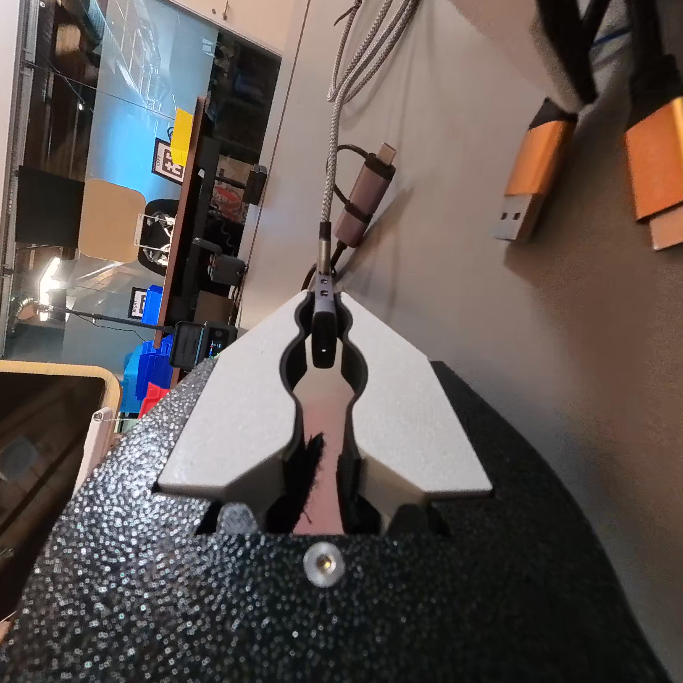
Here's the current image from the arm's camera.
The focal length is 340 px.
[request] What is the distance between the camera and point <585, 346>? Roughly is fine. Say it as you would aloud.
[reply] Eight centimetres.
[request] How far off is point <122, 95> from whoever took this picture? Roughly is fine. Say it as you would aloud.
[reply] Three hundred centimetres.
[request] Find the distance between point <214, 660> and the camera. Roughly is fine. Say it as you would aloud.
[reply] Four centimetres.
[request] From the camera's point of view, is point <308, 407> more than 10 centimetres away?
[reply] Yes.
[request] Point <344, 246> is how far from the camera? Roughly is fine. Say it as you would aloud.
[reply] Twenty centimetres.
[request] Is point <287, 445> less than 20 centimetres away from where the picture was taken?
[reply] Yes.
